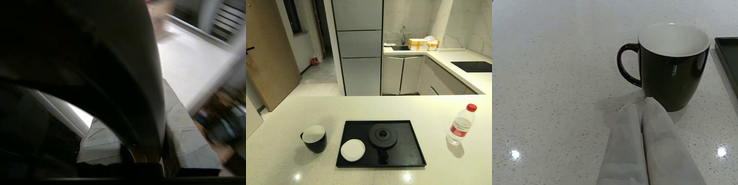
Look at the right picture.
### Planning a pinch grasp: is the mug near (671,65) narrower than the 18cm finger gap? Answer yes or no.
Yes.

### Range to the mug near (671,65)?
Maybe 15.3in.

